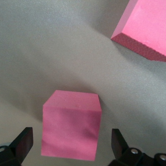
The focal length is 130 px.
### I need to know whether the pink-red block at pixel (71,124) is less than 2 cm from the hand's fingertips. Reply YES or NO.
NO

